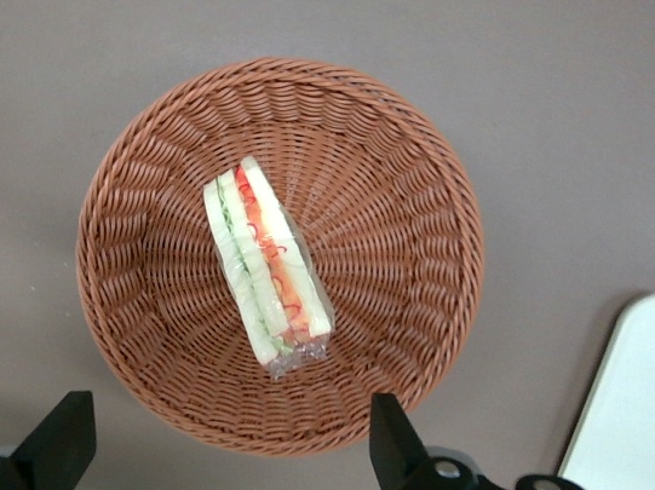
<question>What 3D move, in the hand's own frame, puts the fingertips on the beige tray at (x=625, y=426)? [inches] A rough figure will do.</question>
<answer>right by 13in, down by 6in and forward by 9in</answer>
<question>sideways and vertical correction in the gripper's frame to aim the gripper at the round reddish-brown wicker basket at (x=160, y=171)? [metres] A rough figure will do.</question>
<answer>left by 0.07m and up by 0.08m</answer>
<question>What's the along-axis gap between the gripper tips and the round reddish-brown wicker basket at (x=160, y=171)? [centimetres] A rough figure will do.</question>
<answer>approximately 21cm</answer>
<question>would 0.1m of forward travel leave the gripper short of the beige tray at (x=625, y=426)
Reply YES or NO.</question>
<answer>YES</answer>
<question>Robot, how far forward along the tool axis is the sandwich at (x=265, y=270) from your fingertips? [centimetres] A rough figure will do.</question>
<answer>approximately 13cm</answer>
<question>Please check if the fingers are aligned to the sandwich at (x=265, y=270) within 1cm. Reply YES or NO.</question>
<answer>NO</answer>
